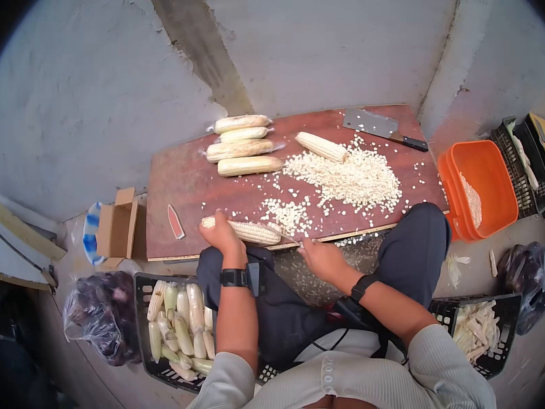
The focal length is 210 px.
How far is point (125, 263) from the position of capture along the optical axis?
0.898 m

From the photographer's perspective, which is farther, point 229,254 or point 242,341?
point 229,254

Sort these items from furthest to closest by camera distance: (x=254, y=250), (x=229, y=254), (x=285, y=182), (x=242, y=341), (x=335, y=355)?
(x=285, y=182)
(x=254, y=250)
(x=229, y=254)
(x=242, y=341)
(x=335, y=355)

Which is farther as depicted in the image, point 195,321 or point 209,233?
point 195,321

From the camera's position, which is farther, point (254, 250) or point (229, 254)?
point (254, 250)

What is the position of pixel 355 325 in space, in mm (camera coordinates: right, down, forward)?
(175, 260, 367)

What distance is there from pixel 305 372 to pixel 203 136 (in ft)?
2.317

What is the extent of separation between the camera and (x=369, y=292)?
0.348m

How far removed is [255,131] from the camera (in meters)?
0.594

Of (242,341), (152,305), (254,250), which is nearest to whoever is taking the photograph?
(242,341)

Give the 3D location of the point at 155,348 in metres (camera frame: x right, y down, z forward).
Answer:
(-0.474, 0.568, 0.579)

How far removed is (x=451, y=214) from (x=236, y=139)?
2.312ft

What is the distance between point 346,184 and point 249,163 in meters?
0.268

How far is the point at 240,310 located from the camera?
35.9cm

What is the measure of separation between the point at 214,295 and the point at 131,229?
605 mm

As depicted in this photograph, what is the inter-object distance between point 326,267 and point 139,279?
68.1 centimetres

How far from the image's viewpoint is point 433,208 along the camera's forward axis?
1.261ft

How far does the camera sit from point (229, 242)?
41.6 cm

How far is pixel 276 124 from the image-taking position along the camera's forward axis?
636 millimetres

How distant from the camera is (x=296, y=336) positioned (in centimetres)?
40.8

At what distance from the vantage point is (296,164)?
0.576m

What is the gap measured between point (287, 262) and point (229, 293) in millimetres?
442

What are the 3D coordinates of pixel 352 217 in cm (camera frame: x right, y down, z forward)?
(20.9, 3.5, 51.9)
